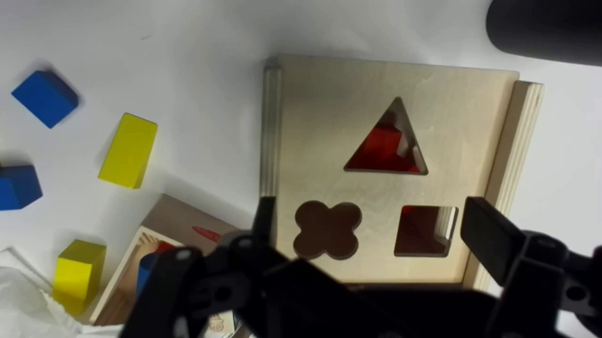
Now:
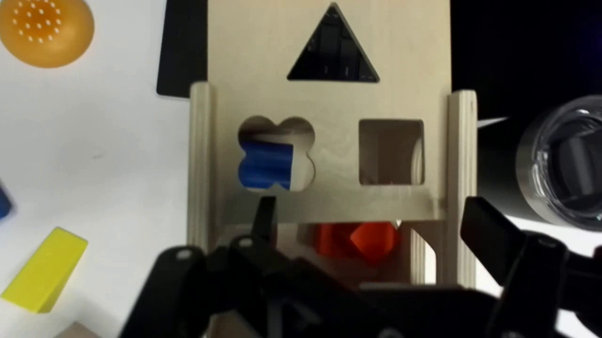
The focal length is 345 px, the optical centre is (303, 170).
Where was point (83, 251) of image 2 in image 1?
[155, 133]
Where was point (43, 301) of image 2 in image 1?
[135, 179]
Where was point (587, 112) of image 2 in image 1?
out of view
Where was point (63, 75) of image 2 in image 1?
out of view
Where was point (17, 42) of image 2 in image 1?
out of view
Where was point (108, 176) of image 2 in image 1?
[162, 58]
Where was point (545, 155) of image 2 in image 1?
out of view
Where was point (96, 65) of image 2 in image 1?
out of view
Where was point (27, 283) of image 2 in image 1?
[118, 165]
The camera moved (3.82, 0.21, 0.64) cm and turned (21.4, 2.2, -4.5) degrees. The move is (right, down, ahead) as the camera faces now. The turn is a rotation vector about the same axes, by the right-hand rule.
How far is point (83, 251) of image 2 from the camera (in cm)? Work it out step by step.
In image 1: (155, 133)
Lens distortion: small
With the camera's turn undone = (155, 133) rotated by (-21.4, -2.2, 4.5) degrees = (133, 252)
Parallax in x = 133 − 83 = 50 px
Pixels from centre = 133 − 303 = -170 px
Depth = (focal length × move right − pixels from centre × move ahead) / parallax = (345 × 3.82 − (-170) × 0.64) / 50 = (1317.9 − (-108.8)) / 50 = 1426.7 / 50 = 28.5 cm
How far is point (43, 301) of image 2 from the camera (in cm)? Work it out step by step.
In image 1: (135, 179)
Lens distortion: small
With the camera's turn undone = (135, 179) rotated by (-21.4, -2.2, 4.5) degrees = (99, 301)
Parallax in x = 99 − 43 = 56 px
Pixels from centre = 99 − 303 = -204 px
Depth = (focal length × move right − pixels from centre × move ahead) / parallax = (345 × 3.82 − (-204) × 0.64) / 56 = (1317.9 − (-130.56)) / 56 = 1448.46 / 56 = 25.9 cm
